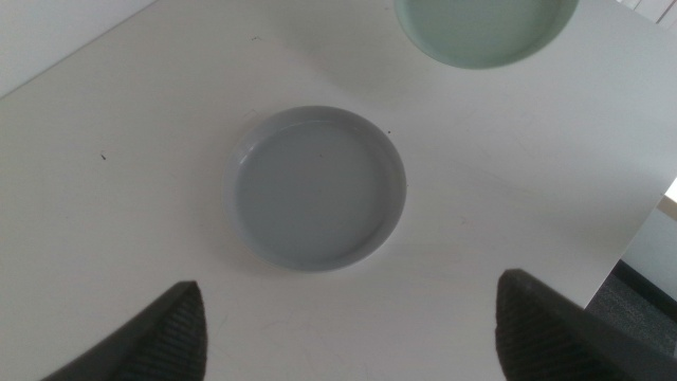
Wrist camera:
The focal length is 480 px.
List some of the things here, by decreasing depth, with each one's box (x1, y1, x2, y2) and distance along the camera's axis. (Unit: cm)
gray plate: [224, 106, 406, 271]; 52.0 cm
light green plate: [395, 0, 578, 69]; 48.5 cm

